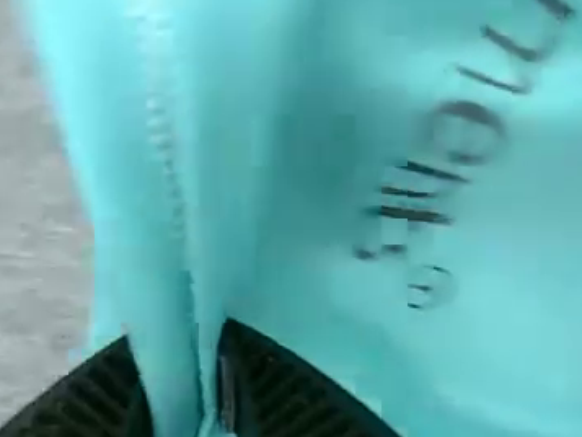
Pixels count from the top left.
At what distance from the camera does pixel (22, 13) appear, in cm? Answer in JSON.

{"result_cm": 12.0}

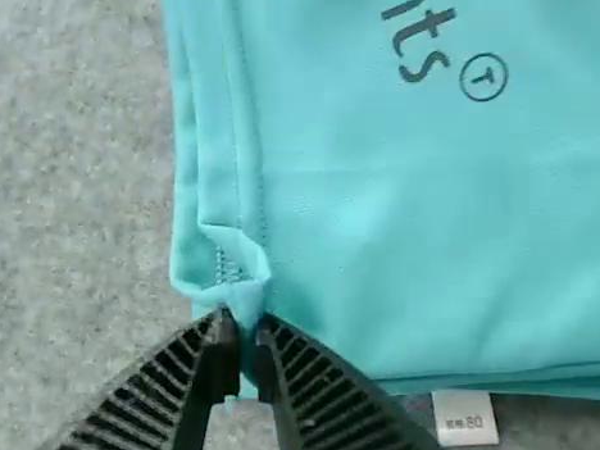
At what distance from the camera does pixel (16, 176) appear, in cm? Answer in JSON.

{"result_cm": 20.5}

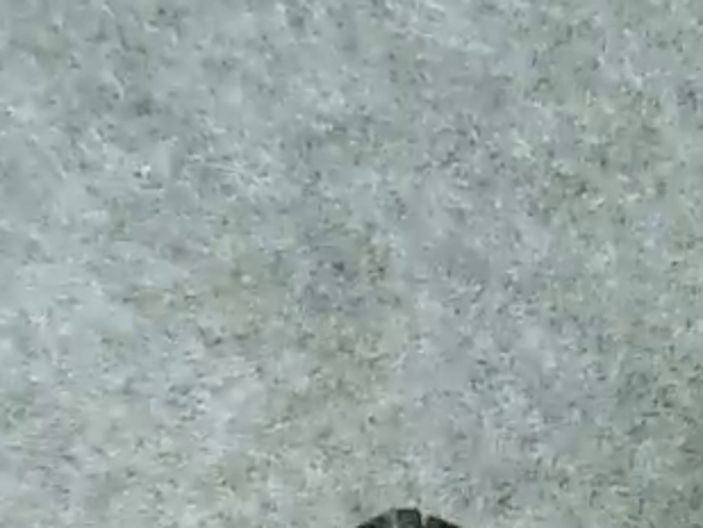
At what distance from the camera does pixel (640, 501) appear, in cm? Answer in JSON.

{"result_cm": 18.2}

